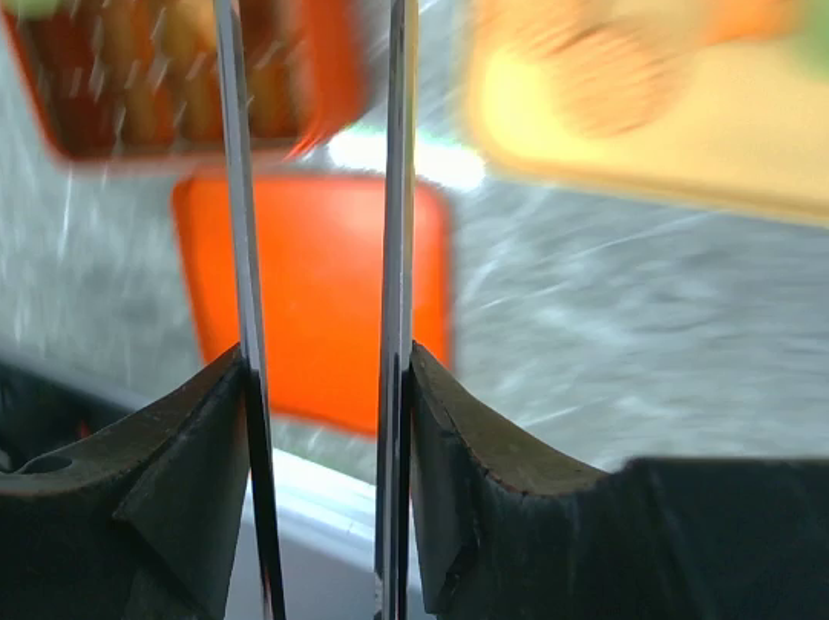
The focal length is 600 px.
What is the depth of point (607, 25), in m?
0.262
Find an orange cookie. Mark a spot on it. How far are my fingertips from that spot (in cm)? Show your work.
Where the fingertips would meet: at (328, 356), depth ≈ 14.9 cm
Orange cookie: at (616, 74), depth ≈ 26.4 cm
Ahead = object depth - fingertip depth = 26.4 - 14.9 = 11.5 cm
Right of the fingertips ≈ 12.3 cm
Down from the fingertips ≈ -11.0 cm
Straight-line distance = √(ahead² + right² + down²) = √(11.5² + 12.3² + (-11.0)²) = 20.1 cm
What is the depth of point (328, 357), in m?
0.416
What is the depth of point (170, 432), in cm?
8.9
